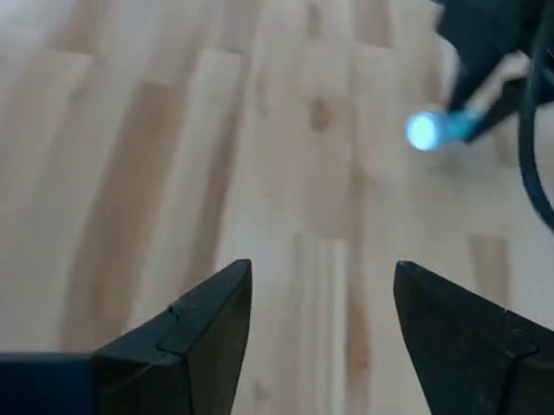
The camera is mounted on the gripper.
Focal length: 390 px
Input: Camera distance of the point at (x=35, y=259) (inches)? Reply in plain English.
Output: From the viewpoint of this photo, the point at (x=35, y=259) is 9.6in away.
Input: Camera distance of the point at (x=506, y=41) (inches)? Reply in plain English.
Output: From the viewpoint of this photo, the point at (x=506, y=41) is 9.1in away.
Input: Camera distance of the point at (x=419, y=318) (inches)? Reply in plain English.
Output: From the viewpoint of this photo, the point at (x=419, y=318) is 3.5in away.
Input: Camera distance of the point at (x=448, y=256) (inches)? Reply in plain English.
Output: From the viewpoint of this photo, the point at (x=448, y=256) is 10.8in away.
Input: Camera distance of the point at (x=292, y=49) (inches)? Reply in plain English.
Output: From the viewpoint of this photo, the point at (x=292, y=49) is 13.9in away.
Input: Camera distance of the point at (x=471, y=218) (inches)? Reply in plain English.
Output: From the viewpoint of this photo, the point at (x=471, y=218) is 11.4in away.
